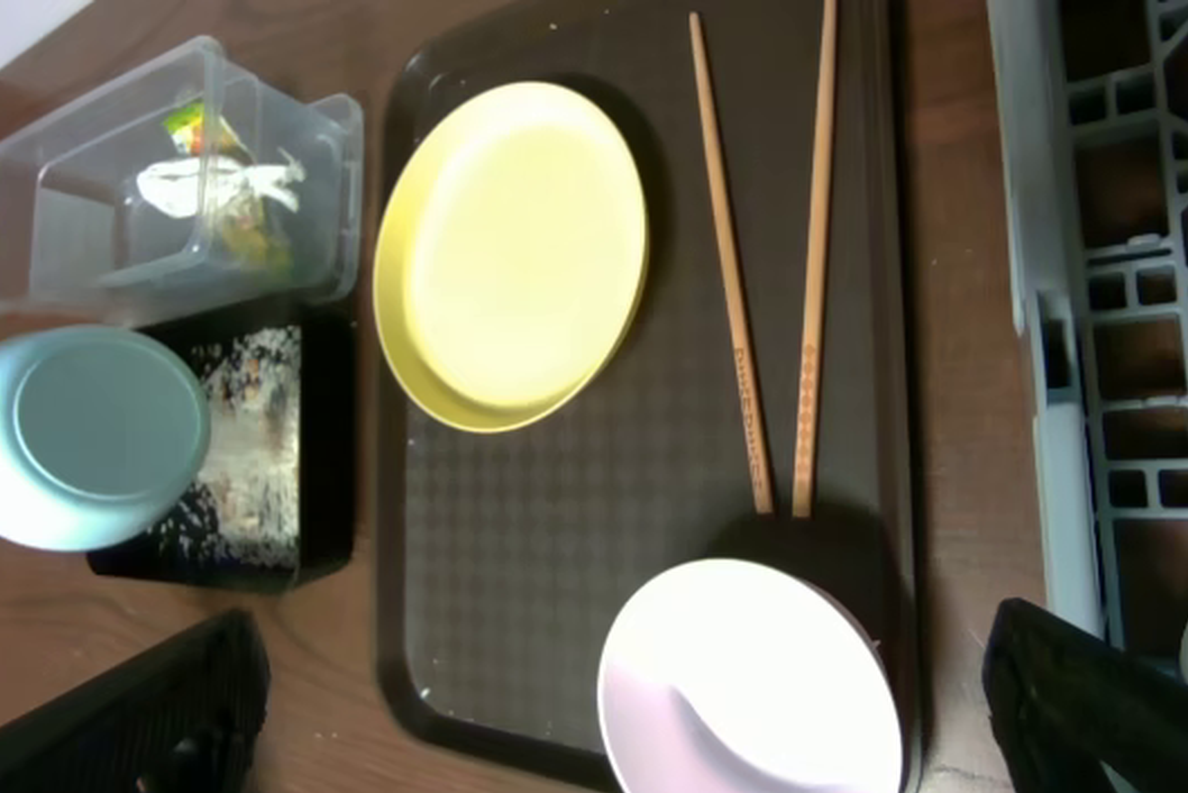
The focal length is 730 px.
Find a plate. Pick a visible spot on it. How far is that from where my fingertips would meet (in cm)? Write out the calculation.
Where the fingertips would meet: pixel (609, 668), depth ≈ 9.5 cm
Plate: pixel (510, 259), depth ≈ 39.9 cm
Ahead = object depth − fingertip depth = 39.9 − 9.5 = 30.4 cm
Right of the fingertips ≈ -5.5 cm
Down from the fingertips ≈ -11.2 cm
Straight-line distance = √(ahead² + right² + down²) = √(30.4² + (-5.5)² + (-11.2)²) = 32.9 cm
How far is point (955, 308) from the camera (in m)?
0.282
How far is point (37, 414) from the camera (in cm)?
33.0
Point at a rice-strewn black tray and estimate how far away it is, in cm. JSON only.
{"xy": [165, 553], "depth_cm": 57.2}
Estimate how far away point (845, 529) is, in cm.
29.8
